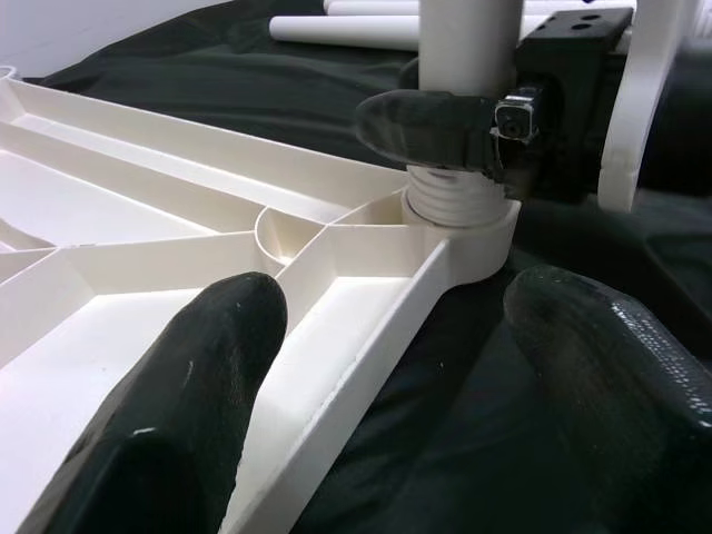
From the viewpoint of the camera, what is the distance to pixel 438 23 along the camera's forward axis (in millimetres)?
141

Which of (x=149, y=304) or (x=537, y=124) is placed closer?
(x=537, y=124)

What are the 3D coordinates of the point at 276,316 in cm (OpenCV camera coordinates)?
(-1.7, 1.0, 9.5)

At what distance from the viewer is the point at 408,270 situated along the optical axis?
0.20m

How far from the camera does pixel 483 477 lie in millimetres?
151

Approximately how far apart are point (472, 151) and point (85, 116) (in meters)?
0.34

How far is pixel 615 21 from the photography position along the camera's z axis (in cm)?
12.9

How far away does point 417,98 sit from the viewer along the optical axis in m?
0.15

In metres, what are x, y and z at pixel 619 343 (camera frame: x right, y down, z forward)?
(0.038, 0.011, 0.067)

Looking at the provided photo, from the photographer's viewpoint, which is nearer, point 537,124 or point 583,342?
point 583,342

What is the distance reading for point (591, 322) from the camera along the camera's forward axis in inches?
2.85

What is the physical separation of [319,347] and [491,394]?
6.8cm

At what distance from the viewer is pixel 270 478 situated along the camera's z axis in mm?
118

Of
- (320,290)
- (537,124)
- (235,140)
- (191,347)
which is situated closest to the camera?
(191,347)

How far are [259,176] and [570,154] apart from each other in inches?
7.41

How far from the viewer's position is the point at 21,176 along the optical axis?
33.8 cm

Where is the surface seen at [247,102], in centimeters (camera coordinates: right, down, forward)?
(-10.1, -14.7, 40.8)

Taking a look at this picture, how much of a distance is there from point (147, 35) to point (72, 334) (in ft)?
1.82

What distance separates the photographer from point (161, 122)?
0.31 metres

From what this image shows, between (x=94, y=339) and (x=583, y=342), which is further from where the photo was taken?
(x=94, y=339)

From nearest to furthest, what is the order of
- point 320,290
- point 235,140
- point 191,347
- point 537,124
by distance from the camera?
point 191,347, point 537,124, point 320,290, point 235,140

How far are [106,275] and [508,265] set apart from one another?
0.640 feet

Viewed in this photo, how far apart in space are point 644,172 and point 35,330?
0.816ft
